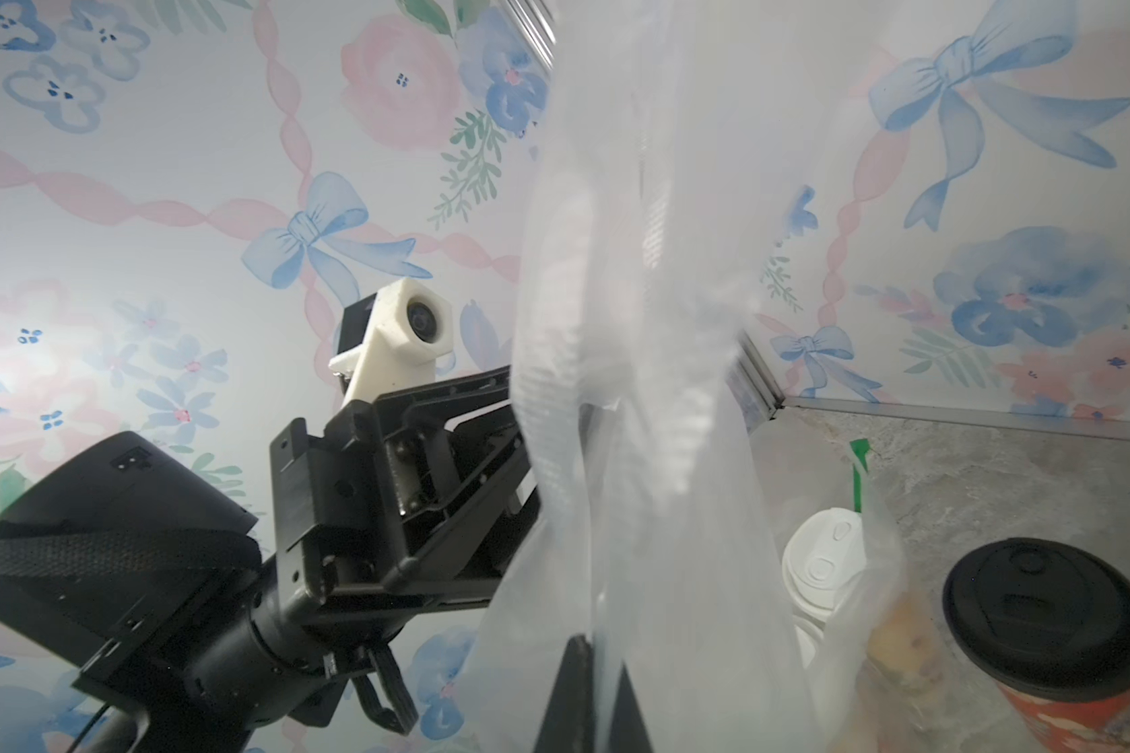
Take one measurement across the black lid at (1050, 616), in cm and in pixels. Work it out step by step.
True size ≈ 8.2 cm
Opposite edges: (1031, 694), (1068, 546)
Size in pixels = √((1068 − 1031)² + (694 − 546)²) = 153 px
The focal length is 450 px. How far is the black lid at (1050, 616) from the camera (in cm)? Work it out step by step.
Depth = focal length × true size ÷ size in pixels = 450 × 8.2 ÷ 153 = 24.1 cm
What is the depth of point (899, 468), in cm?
58.4
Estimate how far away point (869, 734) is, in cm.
32.4
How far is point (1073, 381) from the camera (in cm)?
48.1
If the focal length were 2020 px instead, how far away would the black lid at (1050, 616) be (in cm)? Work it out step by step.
Depth = focal length × true size ÷ size in pixels = 2020 × 8.2 ÷ 153 = 108.3 cm
